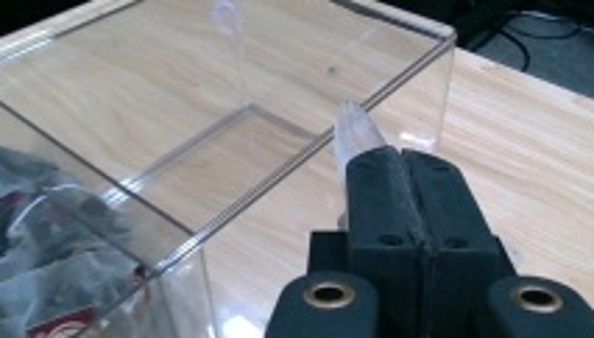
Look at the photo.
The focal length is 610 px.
How far from the camera would you say point x=40, y=311 is?
About 193 mm
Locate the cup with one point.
No cup in this image
